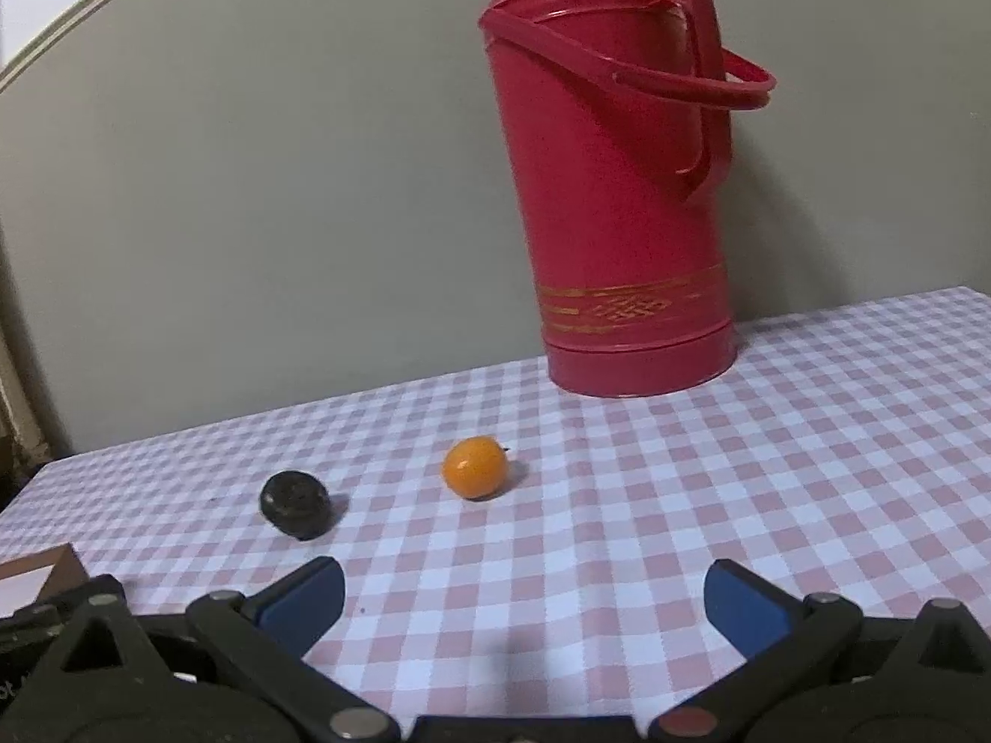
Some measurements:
Q1. How far from the dark round fruit at pixel column 295, row 504 is the tall red thermos at pixel column 614, row 170 in centimetres?
A1. 26.9 centimetres

Q2. Where along the depth axis is the tall red thermos, counting from the camera in centimetres?
A2. 31.2 centimetres

Q3. From the camera, how far is the dark round fruit at pixel column 295, row 504 in centimetres?
A3. 28.6 centimetres

Q4. The small orange fruit at pixel column 475, row 466 less wide than 5 centimetres? (Y/N)
A4. Y

Q5. Quick check: how far is the small orange fruit at pixel column 475, row 466 from the pink checked tablecloth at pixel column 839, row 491 in centimetres?
A5. 18.3 centimetres

Q6. How far off is the pink checked tablecloth from whoever took this picture in centimetres?
A6. 23.6 centimetres

